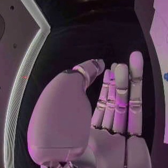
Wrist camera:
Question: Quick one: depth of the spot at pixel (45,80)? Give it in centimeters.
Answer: 103.5 cm

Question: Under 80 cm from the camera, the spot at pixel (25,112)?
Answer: no

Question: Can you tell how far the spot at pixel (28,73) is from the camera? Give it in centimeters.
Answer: 136.4 cm

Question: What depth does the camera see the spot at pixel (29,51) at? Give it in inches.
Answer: 52.9 in

